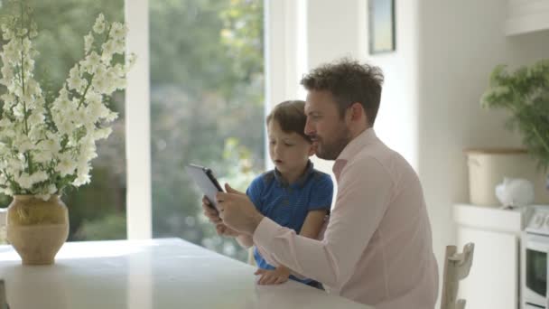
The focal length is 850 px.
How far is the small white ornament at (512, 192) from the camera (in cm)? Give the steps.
Edge pixels: (494, 192), (534, 192)
Actual span ≈ 17.6 cm
Apparent span = 534 − 494 = 40 px
Depth = focal length × actual span / apparent span = 850 × 17.6 / 40 = 374.0 cm
